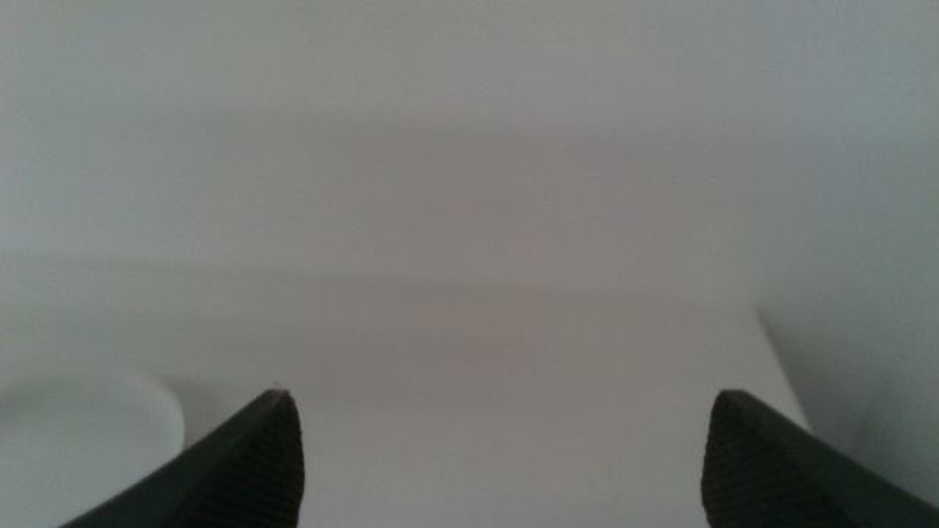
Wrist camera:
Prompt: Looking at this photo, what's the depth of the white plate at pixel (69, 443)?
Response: Looks like 17.1 inches.

